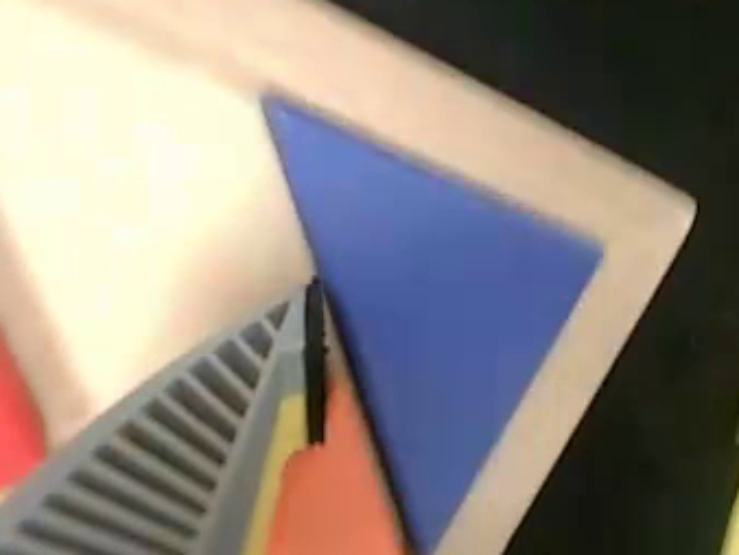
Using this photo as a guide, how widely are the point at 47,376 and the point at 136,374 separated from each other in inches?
0.43

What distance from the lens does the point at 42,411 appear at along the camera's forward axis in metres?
0.130

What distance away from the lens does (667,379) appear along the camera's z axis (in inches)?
6.00

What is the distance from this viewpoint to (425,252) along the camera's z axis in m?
0.135

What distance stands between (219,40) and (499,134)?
0.129ft

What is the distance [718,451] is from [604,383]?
0.026m

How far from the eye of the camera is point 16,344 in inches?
4.97

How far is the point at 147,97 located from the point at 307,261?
0.030 meters

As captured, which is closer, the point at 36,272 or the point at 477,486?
the point at 36,272

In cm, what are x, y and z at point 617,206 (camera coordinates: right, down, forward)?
(3.5, -1.0, 14.0)

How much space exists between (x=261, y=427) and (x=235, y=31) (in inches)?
1.84

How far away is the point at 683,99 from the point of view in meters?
0.135

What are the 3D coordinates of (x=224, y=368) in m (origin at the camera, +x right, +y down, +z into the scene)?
(-0.016, 0.010, 0.111)

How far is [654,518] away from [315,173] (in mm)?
81

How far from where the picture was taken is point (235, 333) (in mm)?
115

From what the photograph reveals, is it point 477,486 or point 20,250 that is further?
point 477,486

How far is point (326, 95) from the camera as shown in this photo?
0.123 m

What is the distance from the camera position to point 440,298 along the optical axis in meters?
0.138

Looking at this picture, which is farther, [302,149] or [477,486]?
[477,486]

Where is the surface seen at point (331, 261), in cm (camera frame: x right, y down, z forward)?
(-0.5, -0.2, 13.2)

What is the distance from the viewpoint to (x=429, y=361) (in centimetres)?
14.2
